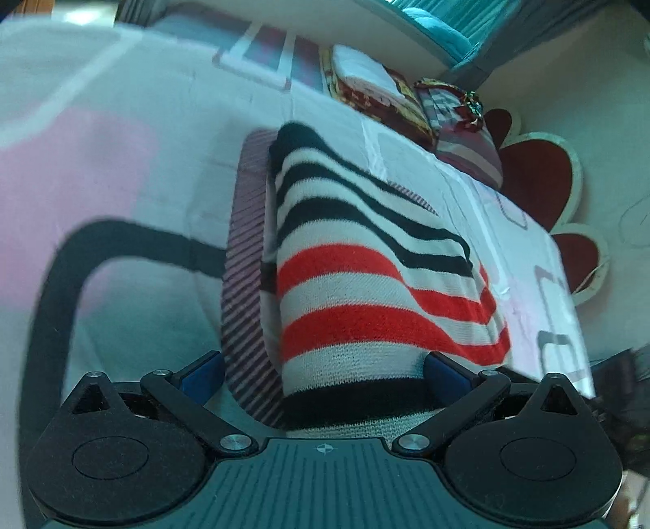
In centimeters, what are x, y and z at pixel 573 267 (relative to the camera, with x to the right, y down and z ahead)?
(123.3, -8.2, 115.4)

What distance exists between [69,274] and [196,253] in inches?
3.23

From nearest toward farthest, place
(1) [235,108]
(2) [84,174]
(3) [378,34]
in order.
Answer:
1. (2) [84,174]
2. (1) [235,108]
3. (3) [378,34]

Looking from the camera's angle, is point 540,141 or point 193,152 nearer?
point 193,152

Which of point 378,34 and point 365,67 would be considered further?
point 378,34

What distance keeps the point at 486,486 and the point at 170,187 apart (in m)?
0.229

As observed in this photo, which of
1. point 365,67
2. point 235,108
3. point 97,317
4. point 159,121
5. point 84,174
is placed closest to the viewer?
point 97,317

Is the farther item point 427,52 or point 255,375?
point 427,52

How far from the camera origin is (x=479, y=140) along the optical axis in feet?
4.029

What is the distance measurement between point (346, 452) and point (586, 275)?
1639 millimetres

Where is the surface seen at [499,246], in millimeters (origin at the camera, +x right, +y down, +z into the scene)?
(308, -67, 480)

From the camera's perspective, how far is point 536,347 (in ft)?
1.378

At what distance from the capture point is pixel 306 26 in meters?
1.221

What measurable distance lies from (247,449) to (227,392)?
3.92 inches

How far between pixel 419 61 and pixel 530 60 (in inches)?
32.57

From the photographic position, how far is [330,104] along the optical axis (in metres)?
0.382

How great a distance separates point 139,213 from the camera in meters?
0.165

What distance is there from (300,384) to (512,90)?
2.347 meters

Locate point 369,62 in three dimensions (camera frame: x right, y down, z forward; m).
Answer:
(0.205, -1.046, 1.157)

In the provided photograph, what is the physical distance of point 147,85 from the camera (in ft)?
0.700

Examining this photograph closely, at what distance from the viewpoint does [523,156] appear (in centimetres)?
144.2

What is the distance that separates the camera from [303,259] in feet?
0.527

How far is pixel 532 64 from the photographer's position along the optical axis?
50.43 inches
